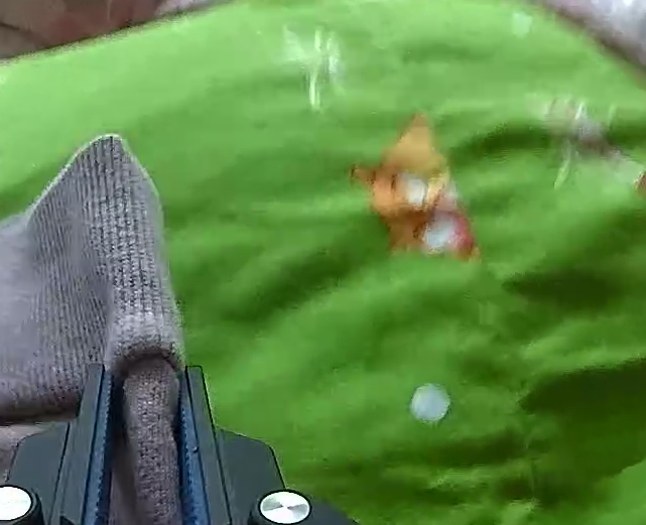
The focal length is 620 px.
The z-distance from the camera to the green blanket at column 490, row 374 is 18cm.
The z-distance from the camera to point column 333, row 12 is 30cm.
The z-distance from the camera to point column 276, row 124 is 24cm.
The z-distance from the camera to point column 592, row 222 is 21cm.
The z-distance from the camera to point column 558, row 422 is 17cm.
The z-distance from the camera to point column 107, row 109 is 25cm.
